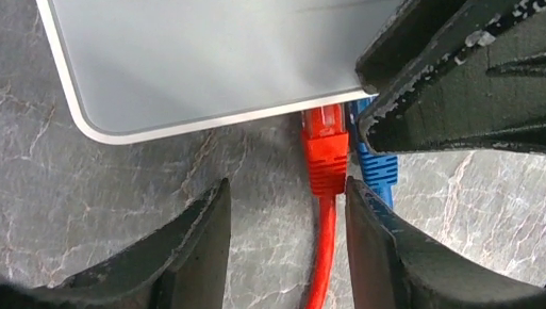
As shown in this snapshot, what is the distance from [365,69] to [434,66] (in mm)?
33

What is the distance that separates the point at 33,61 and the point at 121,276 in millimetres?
84

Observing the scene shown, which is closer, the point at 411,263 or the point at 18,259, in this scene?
the point at 411,263

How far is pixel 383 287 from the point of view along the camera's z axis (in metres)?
0.086

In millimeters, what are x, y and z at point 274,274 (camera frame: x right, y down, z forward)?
(1, 43, 170)

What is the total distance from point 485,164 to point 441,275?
0.110m

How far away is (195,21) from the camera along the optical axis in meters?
0.113

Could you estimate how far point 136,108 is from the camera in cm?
11.9

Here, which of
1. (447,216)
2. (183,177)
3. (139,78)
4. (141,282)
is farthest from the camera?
(447,216)

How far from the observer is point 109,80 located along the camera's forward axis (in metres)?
0.115

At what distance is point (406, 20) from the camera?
0.340ft

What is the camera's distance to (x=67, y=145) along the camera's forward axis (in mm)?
141

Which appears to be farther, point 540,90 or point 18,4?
point 18,4

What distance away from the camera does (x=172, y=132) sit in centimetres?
12.3

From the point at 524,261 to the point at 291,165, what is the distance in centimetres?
11.3

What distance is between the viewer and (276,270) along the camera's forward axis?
0.170 metres

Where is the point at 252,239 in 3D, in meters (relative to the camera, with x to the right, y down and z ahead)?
(-0.007, 0.029, 0.164)

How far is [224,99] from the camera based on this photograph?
0.398 feet

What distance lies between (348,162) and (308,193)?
18 mm

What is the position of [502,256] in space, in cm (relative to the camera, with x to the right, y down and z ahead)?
(9.5, 4.2, 18.7)

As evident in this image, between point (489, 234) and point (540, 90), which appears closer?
point (540, 90)

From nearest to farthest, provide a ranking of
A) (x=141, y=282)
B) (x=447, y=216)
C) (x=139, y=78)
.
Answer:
(x=141, y=282) → (x=139, y=78) → (x=447, y=216)

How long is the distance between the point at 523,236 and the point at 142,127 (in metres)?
0.156
